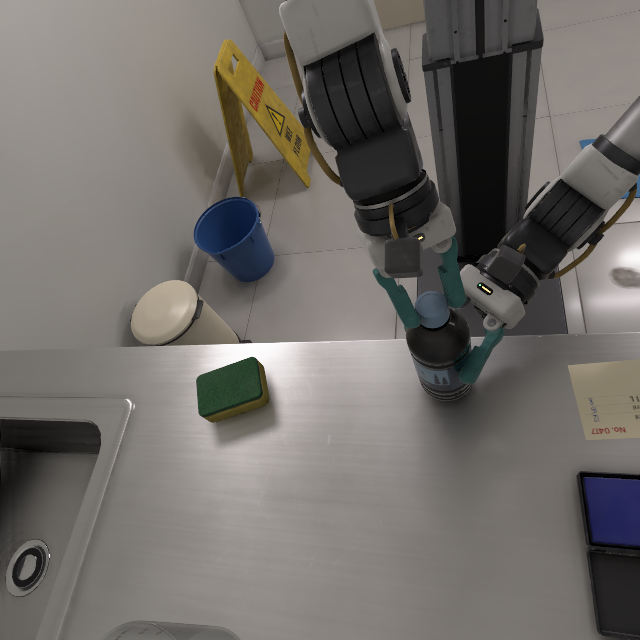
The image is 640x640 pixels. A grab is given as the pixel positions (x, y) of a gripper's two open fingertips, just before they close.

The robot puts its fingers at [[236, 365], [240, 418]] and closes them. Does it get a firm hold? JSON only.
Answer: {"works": true}

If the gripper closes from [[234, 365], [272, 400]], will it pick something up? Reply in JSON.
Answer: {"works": true}

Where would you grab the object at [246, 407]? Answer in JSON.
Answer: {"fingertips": [[246, 416], [262, 360]]}

